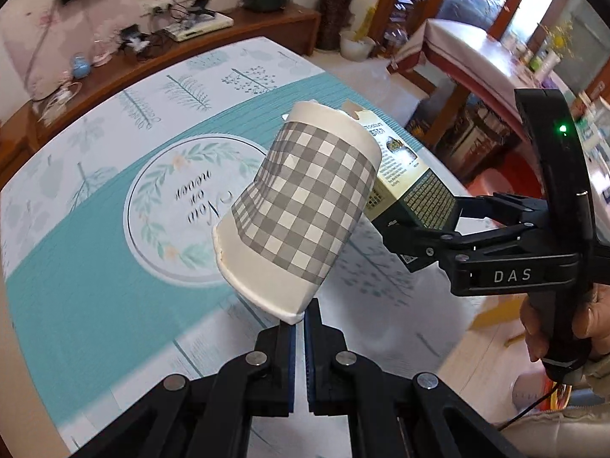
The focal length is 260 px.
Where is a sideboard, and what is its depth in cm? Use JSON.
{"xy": [227, 41], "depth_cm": 103.8}
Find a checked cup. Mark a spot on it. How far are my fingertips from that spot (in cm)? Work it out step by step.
Where the fingertips would meet: pixel (294, 309), depth ~ 13.1 cm
Checked cup: pixel (302, 213), depth ~ 10.0 cm
Forward = object depth - fingertip depth = 10.0 - 13.1 = -3.1 cm
Right of the fingertips ~ 0.3 cm
Down from the fingertips ~ -4.5 cm
Straight-line distance = sqrt(forward**2 + right**2 + down**2) = sqrt((-3.1)**2 + 0.3**2 + (-4.5)**2) = 5.5 cm
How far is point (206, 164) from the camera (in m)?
0.305
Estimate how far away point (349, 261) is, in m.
0.277
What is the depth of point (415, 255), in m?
0.155
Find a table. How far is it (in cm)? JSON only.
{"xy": [83, 276], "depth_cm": 23.2}
